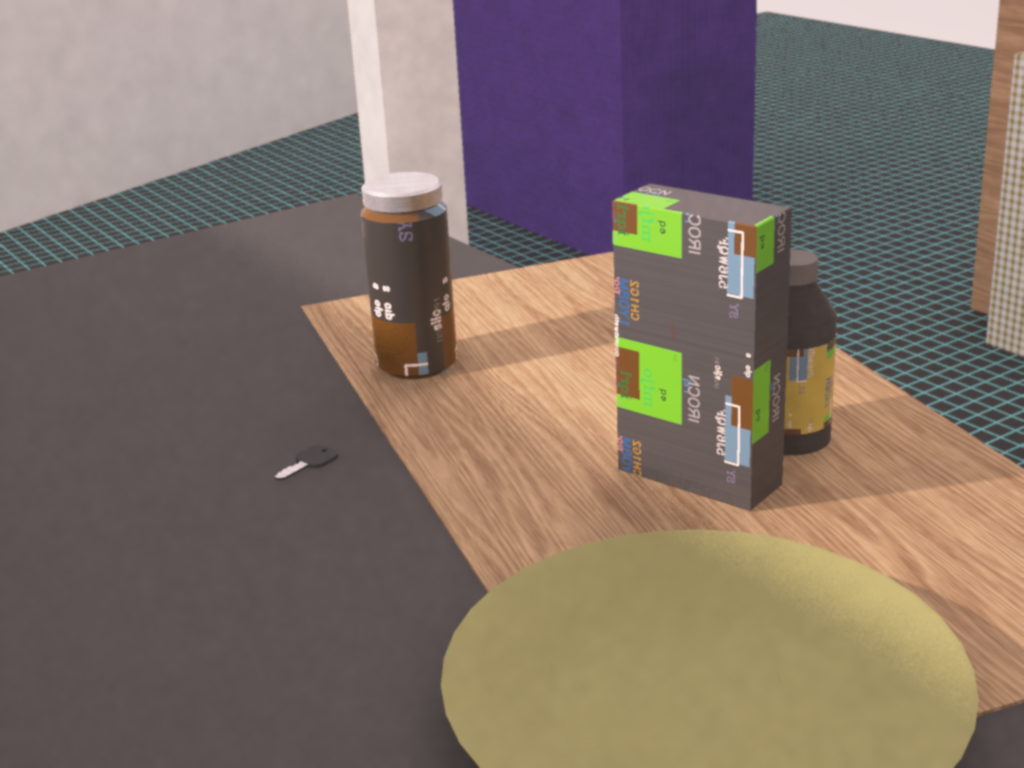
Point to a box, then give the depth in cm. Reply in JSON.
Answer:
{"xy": [701, 341], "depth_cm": 80.8}

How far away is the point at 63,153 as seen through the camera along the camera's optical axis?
440.0 cm

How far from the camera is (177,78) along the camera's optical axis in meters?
4.70

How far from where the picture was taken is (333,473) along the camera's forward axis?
0.91 metres

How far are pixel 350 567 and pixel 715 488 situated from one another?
222mm

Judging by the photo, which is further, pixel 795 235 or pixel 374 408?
pixel 795 235

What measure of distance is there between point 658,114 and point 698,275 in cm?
287.8

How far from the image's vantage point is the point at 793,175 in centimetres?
439.8

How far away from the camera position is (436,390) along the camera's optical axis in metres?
1.01

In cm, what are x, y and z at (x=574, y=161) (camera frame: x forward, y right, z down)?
(374.8, 16.7, -59.6)

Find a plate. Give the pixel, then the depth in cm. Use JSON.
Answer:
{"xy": [706, 661], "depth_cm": 69.4}

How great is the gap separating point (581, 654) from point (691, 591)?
2.98 inches

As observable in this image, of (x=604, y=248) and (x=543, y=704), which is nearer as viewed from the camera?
(x=543, y=704)

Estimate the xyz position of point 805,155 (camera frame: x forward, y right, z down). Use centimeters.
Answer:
(459.5, 96.3, -75.0)

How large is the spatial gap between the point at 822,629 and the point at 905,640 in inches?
1.72

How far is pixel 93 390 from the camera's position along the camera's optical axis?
1.05 metres

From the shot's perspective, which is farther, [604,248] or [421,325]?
[604,248]

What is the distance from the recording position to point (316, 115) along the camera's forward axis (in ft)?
17.30

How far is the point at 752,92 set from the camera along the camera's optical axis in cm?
374.9
